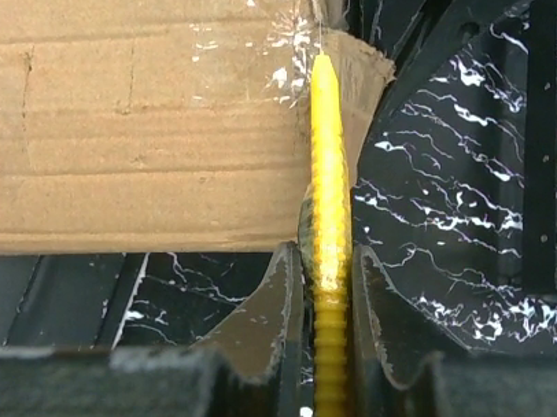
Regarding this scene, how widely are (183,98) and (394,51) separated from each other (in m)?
0.087

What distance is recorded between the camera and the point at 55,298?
1.437 ft

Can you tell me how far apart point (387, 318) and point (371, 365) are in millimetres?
22

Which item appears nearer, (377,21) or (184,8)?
(184,8)

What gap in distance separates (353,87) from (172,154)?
0.069m

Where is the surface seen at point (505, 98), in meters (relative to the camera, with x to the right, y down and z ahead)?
(0.294, -0.143, 0.663)

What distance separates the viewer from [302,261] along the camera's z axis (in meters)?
0.129

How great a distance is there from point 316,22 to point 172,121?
5.9cm

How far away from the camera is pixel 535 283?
57.2 centimetres

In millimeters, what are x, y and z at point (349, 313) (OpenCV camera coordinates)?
(16, 23, 118)

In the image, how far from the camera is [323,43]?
175 millimetres

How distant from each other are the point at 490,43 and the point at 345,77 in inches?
22.59

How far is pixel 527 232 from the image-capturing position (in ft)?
1.968

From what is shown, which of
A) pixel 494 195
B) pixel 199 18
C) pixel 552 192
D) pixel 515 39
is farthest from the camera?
pixel 515 39

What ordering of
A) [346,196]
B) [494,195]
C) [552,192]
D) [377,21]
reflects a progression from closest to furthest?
[346,196], [377,21], [552,192], [494,195]

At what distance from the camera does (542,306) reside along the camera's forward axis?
0.623 metres

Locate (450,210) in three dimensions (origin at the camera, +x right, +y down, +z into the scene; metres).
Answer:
(0.197, 0.002, 0.597)

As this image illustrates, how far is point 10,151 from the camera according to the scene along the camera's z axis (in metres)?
0.195

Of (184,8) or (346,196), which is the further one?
(184,8)

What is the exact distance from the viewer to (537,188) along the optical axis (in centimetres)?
59.9

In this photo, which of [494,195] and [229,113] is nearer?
[229,113]

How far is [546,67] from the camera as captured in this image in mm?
626

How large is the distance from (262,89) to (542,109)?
55.1cm
